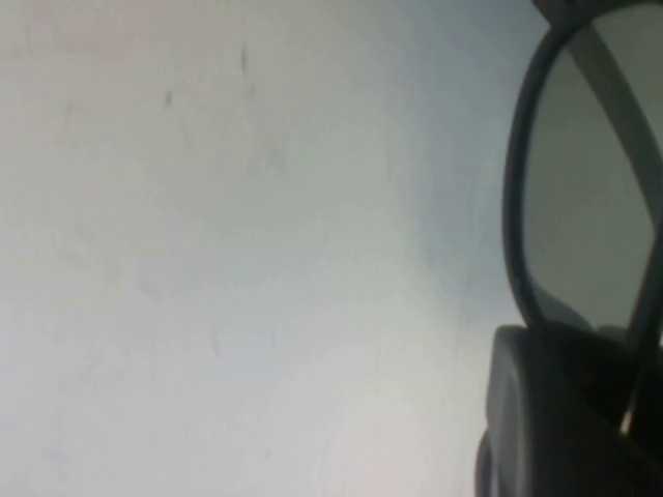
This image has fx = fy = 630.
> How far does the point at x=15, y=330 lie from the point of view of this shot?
0.217 metres.
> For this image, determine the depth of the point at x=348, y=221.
0.200 metres.
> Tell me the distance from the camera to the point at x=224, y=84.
0.187 metres.
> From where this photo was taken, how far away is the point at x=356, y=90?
0.186 metres.
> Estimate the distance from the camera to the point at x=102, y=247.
0.206 metres.
